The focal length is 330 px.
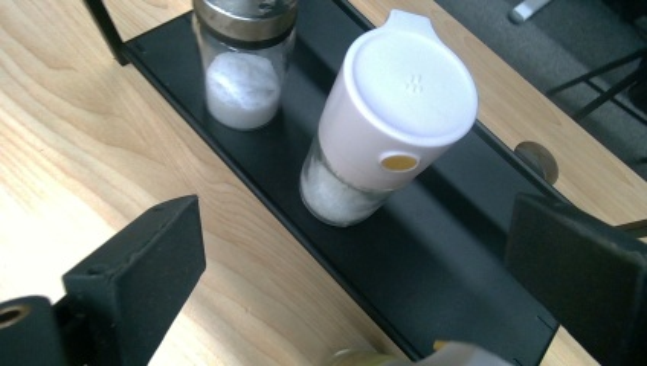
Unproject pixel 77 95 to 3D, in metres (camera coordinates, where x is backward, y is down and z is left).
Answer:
(-0.275, -0.073, 0.205)

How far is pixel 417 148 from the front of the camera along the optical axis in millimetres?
155

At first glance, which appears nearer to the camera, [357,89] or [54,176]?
[357,89]

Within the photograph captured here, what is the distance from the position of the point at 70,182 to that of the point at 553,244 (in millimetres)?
298

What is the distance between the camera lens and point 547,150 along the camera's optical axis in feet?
1.218

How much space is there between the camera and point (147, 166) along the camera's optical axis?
26.2cm

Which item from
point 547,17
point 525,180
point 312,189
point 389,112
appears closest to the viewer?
point 389,112

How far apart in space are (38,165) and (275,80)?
0.191 m

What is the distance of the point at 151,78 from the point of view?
0.287 metres

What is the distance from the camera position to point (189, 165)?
269mm

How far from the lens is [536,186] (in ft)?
1.096

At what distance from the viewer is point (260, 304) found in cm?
24.2

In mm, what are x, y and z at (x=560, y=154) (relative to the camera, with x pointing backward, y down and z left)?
(-375, -32, -271)

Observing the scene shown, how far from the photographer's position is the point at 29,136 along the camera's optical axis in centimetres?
25.7

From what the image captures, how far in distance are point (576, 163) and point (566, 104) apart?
1284mm

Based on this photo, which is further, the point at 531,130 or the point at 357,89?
the point at 531,130

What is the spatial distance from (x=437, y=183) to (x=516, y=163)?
0.094 meters

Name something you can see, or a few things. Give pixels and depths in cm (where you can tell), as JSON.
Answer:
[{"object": "black rack", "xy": [449, 252], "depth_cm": 28.9}, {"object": "white-capped jar", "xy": [385, 124], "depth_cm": 15.1}, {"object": "glass shaker", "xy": [243, 64]}]
